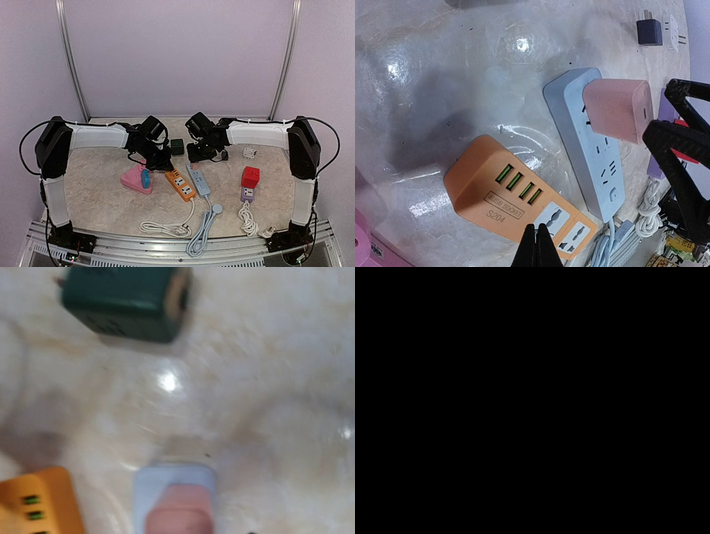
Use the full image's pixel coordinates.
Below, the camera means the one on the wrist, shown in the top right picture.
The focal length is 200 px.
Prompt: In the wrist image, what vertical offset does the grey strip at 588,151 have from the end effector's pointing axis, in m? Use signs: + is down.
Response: -0.007

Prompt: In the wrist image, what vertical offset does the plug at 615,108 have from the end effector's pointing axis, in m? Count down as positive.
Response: -0.050

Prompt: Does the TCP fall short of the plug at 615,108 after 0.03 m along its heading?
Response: Yes.

